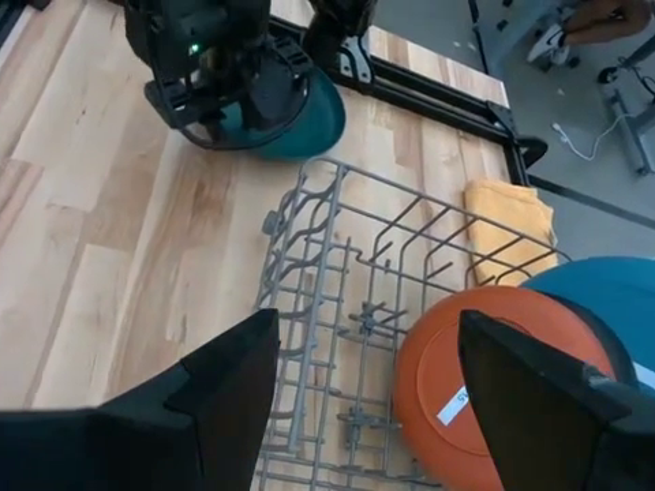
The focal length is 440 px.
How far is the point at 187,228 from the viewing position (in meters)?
0.463

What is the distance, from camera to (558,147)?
247.9cm

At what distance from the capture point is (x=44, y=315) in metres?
0.375

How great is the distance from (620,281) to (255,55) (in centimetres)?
39.9

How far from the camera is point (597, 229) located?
7.490ft

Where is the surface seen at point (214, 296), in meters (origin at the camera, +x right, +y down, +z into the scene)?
(-0.113, 0.051, 0.442)

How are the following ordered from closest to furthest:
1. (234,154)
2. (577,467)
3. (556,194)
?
(577,467)
(234,154)
(556,194)

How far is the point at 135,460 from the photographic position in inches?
1.71

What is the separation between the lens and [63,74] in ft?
1.598

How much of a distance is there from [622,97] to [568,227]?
148.7cm

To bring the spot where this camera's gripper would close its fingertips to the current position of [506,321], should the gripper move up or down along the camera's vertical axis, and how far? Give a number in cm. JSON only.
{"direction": "down", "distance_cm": 4.8}

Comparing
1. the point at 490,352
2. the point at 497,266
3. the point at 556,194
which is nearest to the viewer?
the point at 490,352

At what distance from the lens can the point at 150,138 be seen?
494 millimetres

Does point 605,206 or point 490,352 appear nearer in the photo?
point 490,352

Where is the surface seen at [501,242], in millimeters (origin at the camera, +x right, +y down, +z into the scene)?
(247, -5, 625)

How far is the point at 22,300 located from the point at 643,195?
313.6cm

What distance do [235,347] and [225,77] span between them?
388 mm

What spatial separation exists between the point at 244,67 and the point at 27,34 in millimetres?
280

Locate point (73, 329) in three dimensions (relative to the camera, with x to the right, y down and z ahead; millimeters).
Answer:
(-220, 73, 379)

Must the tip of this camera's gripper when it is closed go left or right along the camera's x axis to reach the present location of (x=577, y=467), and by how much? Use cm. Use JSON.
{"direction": "right", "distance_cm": 2.5}

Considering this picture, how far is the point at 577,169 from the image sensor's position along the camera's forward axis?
2.463 metres

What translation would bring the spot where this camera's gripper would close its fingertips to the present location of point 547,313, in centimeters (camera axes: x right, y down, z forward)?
(18.1, 3.9, 27.2)

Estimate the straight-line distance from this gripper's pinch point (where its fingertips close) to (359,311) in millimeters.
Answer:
398

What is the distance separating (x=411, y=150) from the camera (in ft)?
2.186

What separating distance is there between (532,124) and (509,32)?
0.524m

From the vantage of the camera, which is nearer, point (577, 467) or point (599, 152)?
point (577, 467)

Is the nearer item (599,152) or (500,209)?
(500,209)
